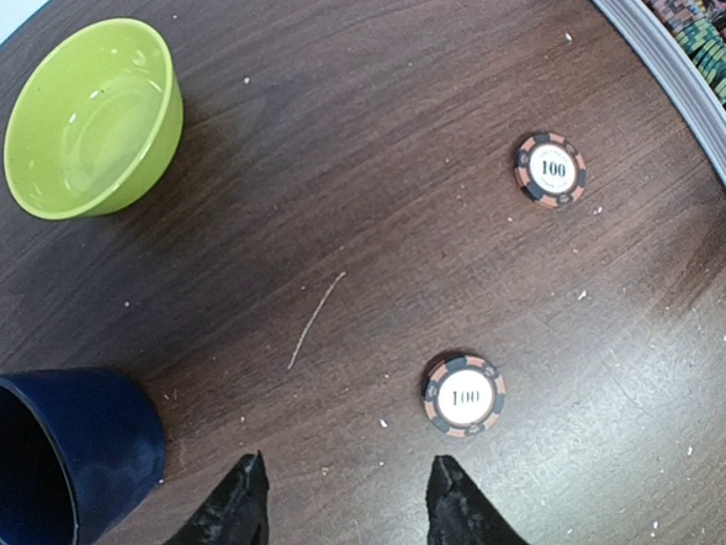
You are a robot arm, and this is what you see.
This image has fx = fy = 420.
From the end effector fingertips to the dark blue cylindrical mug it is 11 centimetres.
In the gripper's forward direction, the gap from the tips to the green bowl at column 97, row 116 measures 17 centimetres.
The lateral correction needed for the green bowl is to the left.
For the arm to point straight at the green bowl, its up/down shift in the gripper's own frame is 8 centimetres up.
